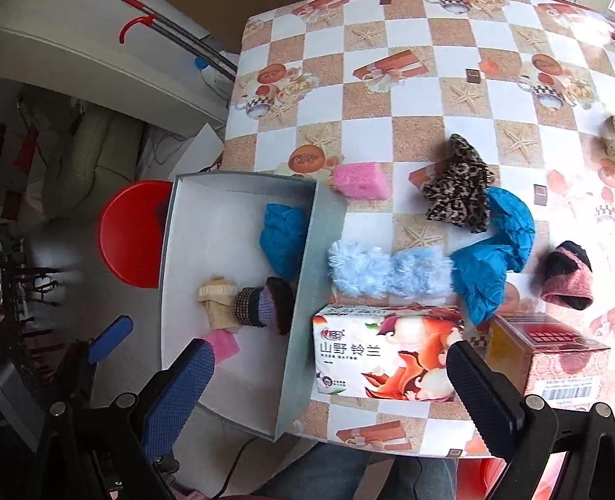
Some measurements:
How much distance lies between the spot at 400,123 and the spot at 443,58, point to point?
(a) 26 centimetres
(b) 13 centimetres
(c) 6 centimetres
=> (b)
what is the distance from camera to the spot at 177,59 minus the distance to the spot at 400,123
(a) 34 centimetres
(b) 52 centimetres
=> (b)
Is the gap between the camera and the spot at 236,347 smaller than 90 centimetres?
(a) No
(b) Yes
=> (b)
